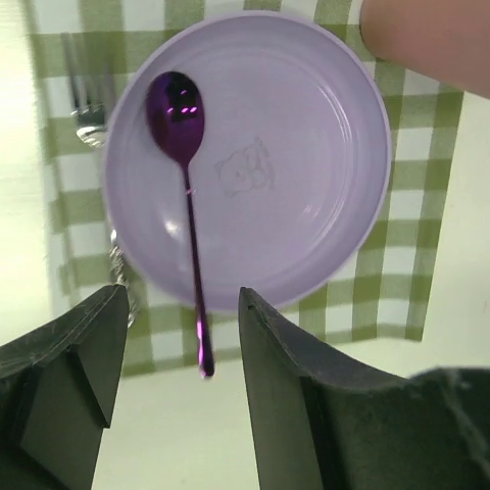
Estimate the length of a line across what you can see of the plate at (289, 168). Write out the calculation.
Real size ≈ 19.6 cm
Edge pixels: (106, 152), (389, 172)
Size in pixels = √((389 − 106)² + (172 − 152)²) = 284 px
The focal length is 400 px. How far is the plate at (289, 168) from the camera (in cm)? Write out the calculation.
Depth = focal length × real size / size in pixels = 400 × 19.6 / 284 = 27.6 cm
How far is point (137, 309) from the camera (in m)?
0.310
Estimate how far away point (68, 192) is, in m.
0.271
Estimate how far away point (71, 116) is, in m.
0.255
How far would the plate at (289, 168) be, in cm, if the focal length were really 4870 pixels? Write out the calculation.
Depth = focal length × real size / size in pixels = 4870 × 19.6 / 284 = 336.1 cm
